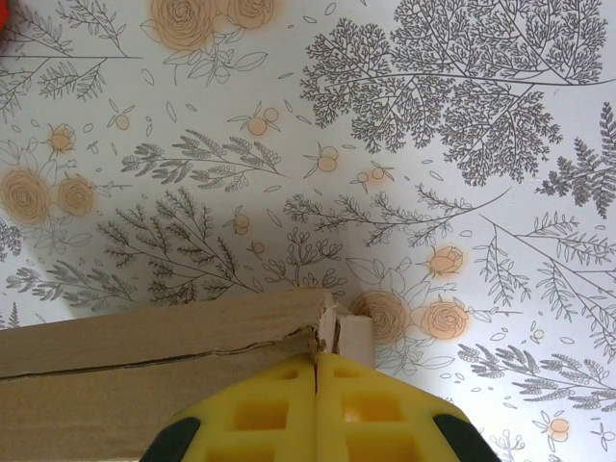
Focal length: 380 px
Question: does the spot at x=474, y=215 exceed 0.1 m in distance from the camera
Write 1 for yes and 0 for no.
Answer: 1

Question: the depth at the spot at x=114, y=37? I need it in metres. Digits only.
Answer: 0.226

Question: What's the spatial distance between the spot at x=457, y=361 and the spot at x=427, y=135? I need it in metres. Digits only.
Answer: 0.144

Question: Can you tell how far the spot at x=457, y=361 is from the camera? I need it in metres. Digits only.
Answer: 0.241

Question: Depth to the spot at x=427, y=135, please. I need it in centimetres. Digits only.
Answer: 21.1

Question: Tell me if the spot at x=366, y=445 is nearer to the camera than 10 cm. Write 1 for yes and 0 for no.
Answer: 1

